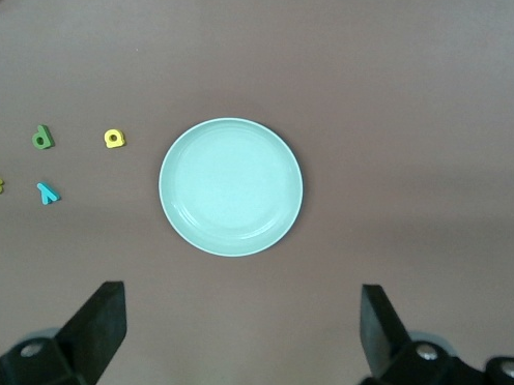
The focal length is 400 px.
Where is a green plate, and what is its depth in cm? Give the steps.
Location: (231, 188)
Edge pixels: (159, 187), (303, 187)
Apparent size = 303 − 159 = 144 px
Actual size ≈ 20.0 cm
Distance = focal length × actual size / apparent size = 400 × 20.0 / 144 = 55.6 cm
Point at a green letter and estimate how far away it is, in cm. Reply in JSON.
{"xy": [40, 139], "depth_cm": 57.4}
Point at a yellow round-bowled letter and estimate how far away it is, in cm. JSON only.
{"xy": [115, 139], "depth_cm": 57.2}
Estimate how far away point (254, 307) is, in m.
0.61
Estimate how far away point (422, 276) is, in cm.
59.1
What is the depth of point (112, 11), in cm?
54.0
